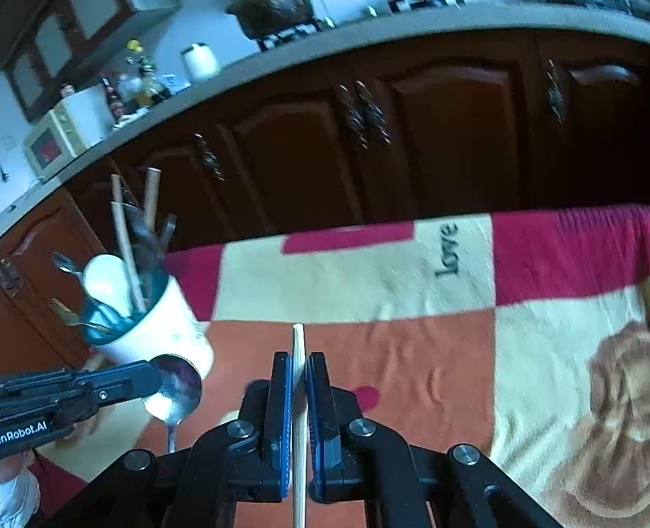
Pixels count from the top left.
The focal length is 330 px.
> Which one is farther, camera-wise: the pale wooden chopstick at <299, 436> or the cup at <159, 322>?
I think the cup.
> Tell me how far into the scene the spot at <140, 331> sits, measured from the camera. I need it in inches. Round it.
Looks like 10 in.
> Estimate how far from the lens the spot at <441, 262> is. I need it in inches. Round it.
The spot at <441, 262> sits about 13 in away.
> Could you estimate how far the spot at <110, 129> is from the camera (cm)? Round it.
Somewhere near 122 cm.
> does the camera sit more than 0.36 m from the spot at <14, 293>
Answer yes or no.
yes
